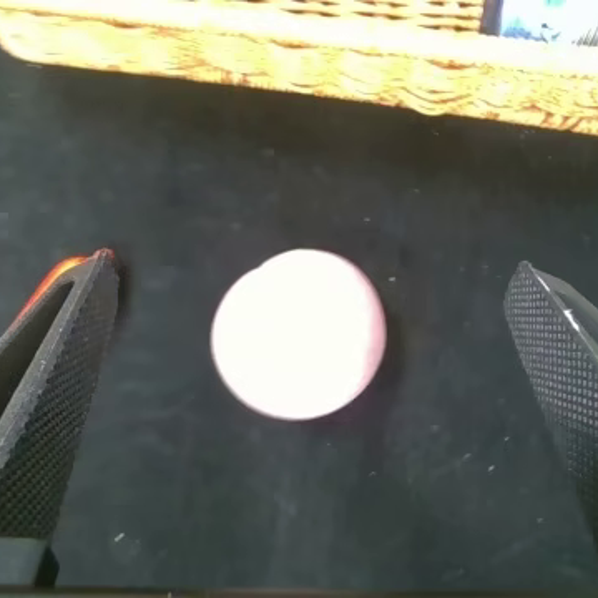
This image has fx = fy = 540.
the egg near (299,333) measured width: 71 millimeters.
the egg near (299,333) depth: 214 millimeters.
